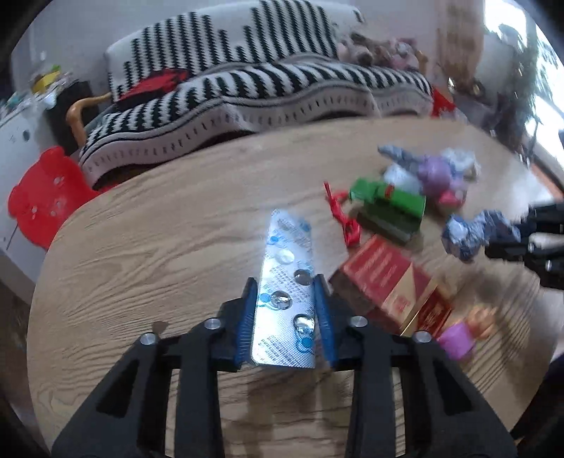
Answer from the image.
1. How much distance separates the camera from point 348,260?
5.6 in
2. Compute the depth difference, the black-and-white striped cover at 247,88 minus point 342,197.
14.7 in
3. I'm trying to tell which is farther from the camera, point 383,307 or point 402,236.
point 402,236
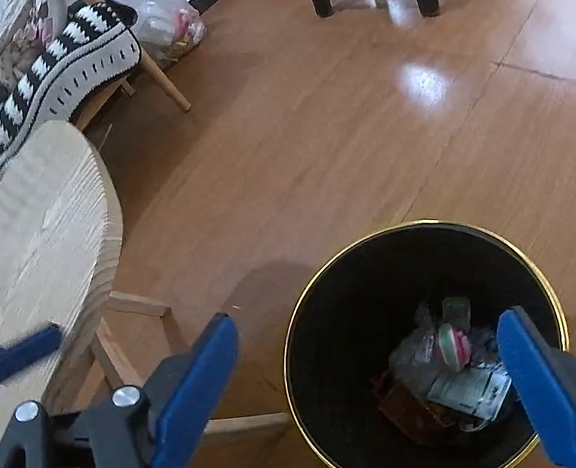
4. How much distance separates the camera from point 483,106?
26.3 in
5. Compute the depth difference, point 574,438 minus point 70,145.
-12.7 in
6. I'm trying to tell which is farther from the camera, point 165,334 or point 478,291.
point 165,334
